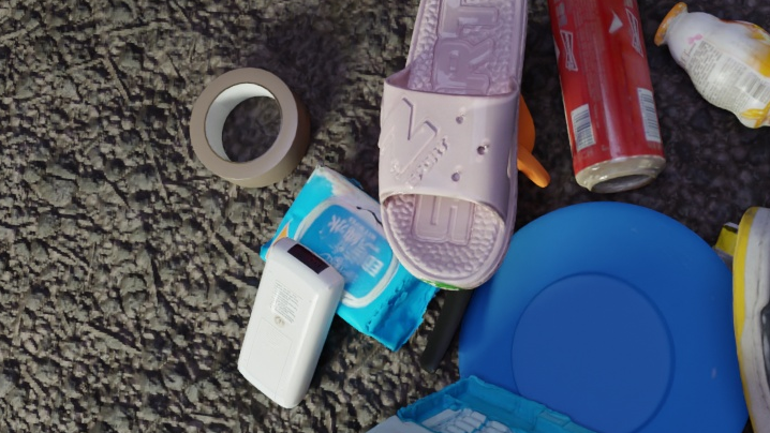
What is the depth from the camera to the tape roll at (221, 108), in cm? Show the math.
Edge pixels: (189, 127), (310, 127)
Actual span across the view ≈ 9.9 cm
Apparent span = 310 − 189 = 121 px
Focal length ≈ 980 px
Distance = focal length × actual span ÷ apparent span = 980 × 9.9 ÷ 121 = 80.2 cm
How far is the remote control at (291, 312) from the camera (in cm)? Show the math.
Edge pixels: (312, 251), (260, 392)
Actual span across the view ≈ 11.3 cm
Apparent span = √((312 − 260)² + (392 − 251)²) = 150 px
Distance = focal length × actual span ÷ apparent span = 980 × 11.3 ÷ 150 = 73.8 cm
